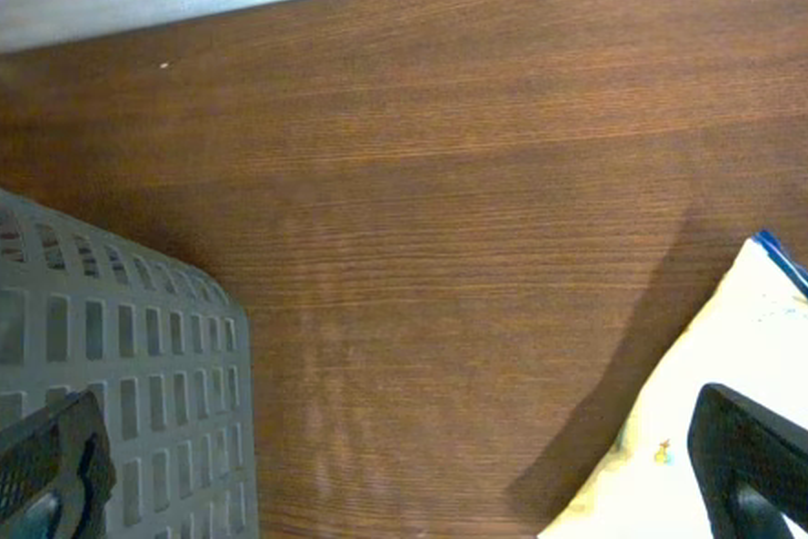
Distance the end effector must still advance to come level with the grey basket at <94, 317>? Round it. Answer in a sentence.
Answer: Counting only the direction the gripper points, the grey basket at <94, 317> is ahead of the jaw tips by 16 cm.
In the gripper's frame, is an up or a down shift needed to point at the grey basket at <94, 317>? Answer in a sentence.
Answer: To aim directly at the grey basket at <94, 317>, the end effector must shift, in its own frame, down.
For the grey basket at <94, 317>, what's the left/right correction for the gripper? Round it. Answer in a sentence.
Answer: The arm's lateral step to align the jaws with the grey basket at <94, 317> is 15 cm left.
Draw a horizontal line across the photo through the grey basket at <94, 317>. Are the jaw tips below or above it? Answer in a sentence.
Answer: The jaw tips appear below the grey basket at <94, 317> in the photo.
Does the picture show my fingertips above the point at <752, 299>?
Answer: No.
